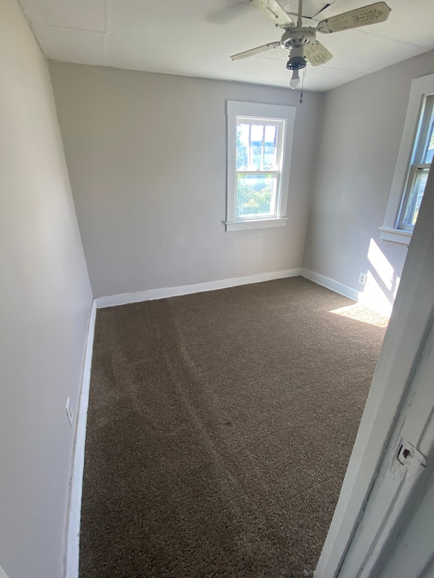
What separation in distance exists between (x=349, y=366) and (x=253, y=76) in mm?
2861

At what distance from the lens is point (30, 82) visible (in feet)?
5.03

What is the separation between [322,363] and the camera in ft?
7.16

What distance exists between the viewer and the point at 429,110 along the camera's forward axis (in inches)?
90.7

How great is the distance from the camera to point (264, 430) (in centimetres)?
162

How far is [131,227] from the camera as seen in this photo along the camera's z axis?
2860mm

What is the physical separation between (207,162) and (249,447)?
272 cm

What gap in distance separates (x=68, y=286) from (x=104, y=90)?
189 cm

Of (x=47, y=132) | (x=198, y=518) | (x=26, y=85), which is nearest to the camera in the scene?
(x=198, y=518)

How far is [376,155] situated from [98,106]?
9.04ft

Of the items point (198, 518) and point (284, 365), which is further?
point (284, 365)

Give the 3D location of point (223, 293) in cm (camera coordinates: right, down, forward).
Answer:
(8, 5, 342)

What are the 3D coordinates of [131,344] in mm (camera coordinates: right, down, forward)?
(-781, 498, 2399)

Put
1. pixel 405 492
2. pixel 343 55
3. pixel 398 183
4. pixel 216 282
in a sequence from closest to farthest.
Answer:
pixel 405 492 < pixel 343 55 < pixel 398 183 < pixel 216 282

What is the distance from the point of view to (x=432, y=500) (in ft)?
1.77

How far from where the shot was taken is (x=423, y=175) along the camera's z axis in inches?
96.2

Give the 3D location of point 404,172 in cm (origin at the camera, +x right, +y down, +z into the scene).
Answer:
(175, -110, 250)

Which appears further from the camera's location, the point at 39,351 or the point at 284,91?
the point at 284,91

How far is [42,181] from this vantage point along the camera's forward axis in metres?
1.52

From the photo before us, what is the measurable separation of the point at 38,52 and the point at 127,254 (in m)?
1.76

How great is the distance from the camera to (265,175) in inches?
129

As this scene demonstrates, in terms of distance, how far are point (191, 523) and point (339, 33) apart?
9.98 feet

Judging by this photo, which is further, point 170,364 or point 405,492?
point 170,364
